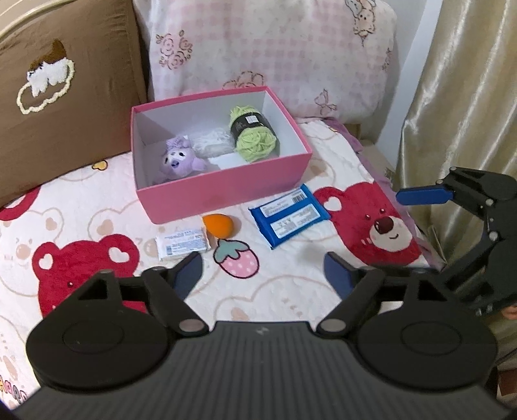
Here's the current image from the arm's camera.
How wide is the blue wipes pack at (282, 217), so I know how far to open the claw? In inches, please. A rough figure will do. approx. 3 in
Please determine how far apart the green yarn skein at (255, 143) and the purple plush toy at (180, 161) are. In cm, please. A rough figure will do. approx. 14 cm
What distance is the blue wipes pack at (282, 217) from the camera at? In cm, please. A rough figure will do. approx. 42 cm
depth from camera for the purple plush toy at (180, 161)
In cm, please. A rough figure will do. approx. 42 cm
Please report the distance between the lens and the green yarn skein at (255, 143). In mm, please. approx. 435 mm
